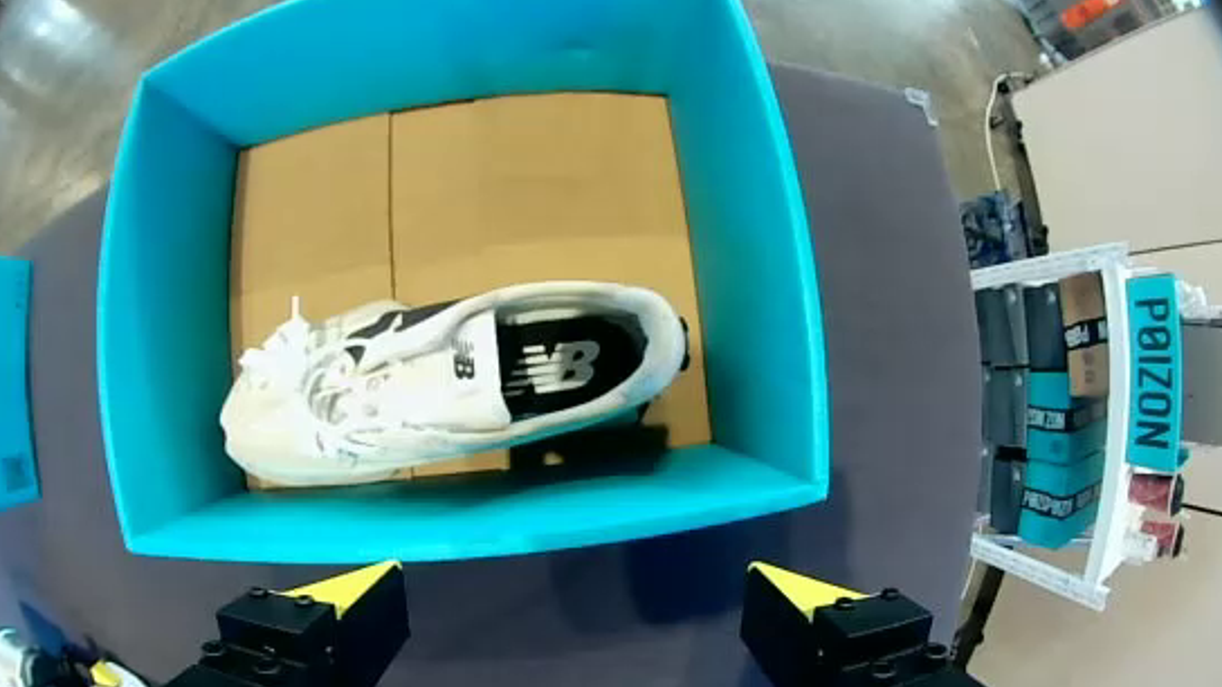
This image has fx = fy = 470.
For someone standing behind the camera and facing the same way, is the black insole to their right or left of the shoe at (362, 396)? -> Right
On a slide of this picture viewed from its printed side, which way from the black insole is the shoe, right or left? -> Left
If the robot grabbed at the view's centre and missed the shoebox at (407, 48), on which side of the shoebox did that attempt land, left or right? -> Right
